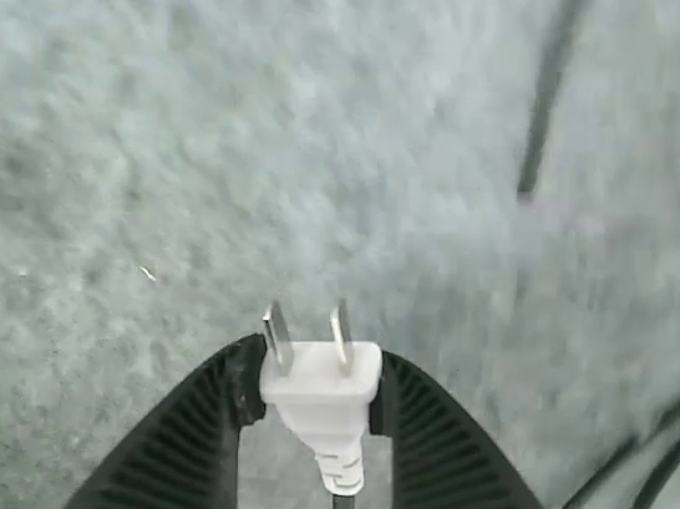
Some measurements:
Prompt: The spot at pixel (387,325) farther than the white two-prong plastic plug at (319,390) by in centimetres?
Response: about 4.7 cm

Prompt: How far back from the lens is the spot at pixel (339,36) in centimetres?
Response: about 13.3 cm

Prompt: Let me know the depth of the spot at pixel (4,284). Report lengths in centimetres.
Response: about 15.5 cm

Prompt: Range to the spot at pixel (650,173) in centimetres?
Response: about 14.6 cm

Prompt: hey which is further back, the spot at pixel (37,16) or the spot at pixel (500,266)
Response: the spot at pixel (500,266)

